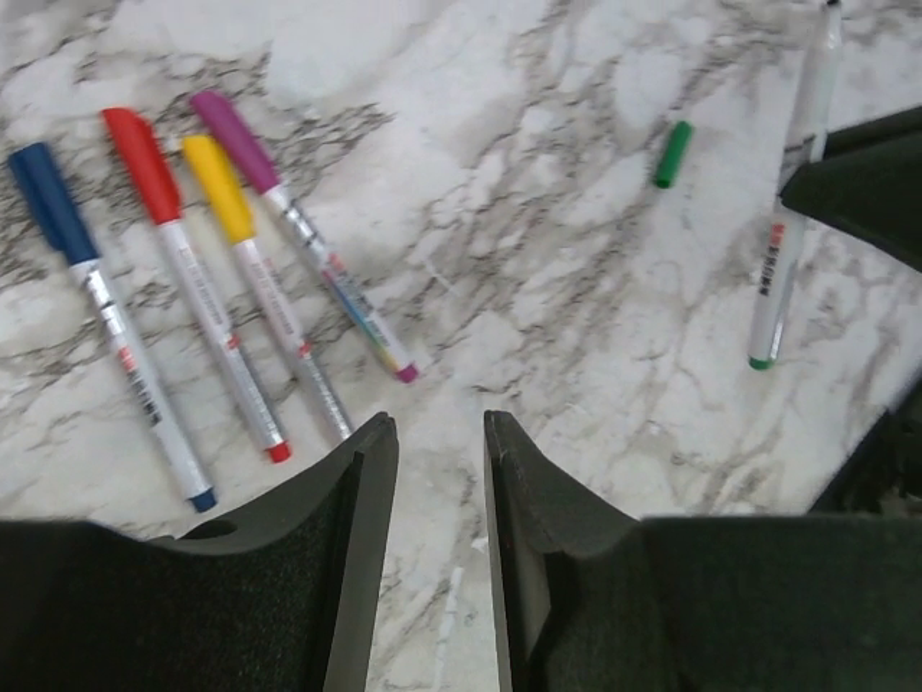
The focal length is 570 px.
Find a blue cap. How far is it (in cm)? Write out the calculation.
Location: (33, 166)
Edges: (34, 215), (71, 197)
Size in pixels = √((71 − 34)² + (215 − 197)²) = 41 px
Real size ≈ 1.3 cm
Distance = focal length × real size / size in pixels = 570 × 1.3 / 41 = 18.1 cm
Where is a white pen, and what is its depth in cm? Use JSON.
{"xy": [804, 143], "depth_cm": 15.4}
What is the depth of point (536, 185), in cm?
29.7
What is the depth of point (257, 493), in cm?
23.1
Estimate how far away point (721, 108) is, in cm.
37.0
